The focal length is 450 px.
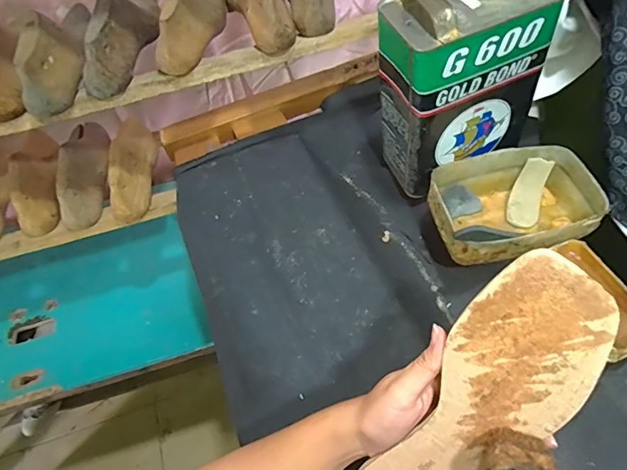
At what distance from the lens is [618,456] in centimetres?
43.7

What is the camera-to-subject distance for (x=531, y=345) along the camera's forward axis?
274mm

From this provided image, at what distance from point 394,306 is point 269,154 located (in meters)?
0.312

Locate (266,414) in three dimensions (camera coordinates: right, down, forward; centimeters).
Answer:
(-5.0, 18.9, 46.9)

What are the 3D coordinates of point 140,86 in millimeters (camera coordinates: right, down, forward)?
(-211, -181, 540)

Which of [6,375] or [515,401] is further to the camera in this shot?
[6,375]

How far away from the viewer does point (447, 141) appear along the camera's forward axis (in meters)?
0.547

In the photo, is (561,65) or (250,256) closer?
(250,256)

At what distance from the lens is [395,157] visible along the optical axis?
61.8 centimetres

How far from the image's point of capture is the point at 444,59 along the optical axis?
446 mm

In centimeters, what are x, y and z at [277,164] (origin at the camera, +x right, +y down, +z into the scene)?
(-5.5, -10.8, 68.3)

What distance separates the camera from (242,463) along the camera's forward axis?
0.363 meters

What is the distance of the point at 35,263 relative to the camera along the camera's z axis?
3.051ft

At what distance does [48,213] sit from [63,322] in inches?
11.64

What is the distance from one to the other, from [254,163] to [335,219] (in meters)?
0.167

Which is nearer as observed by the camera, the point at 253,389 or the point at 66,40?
the point at 253,389

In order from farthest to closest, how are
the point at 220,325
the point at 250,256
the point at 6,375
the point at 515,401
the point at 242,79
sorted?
the point at 242,79, the point at 6,375, the point at 250,256, the point at 220,325, the point at 515,401

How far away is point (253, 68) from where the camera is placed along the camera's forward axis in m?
0.574

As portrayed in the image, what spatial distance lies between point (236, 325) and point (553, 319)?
35.8 centimetres

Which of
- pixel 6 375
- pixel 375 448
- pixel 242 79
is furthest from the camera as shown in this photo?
pixel 242 79

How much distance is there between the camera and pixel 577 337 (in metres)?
0.266

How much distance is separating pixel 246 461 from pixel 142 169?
504mm

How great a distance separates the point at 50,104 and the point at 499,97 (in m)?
0.519
